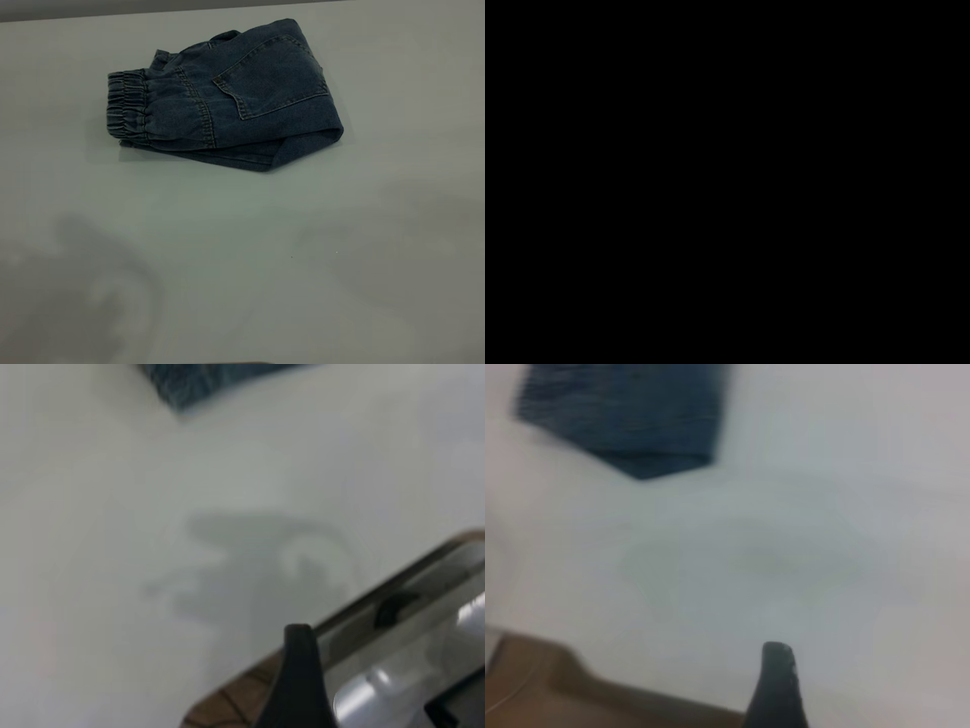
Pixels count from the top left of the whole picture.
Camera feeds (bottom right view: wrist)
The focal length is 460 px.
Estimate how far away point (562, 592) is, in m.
0.539
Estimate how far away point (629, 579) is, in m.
0.537
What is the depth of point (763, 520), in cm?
54.8
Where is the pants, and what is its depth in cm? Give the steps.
Position in the image: (628, 418)
Opposite edges: (527, 421), (720, 421)
Span in pixels = 720 − 527 = 193 px
True span ≈ 26.5 cm
Depth = focal length × true span ÷ span in pixels = 460 × 26.5 ÷ 193 = 63.2 cm
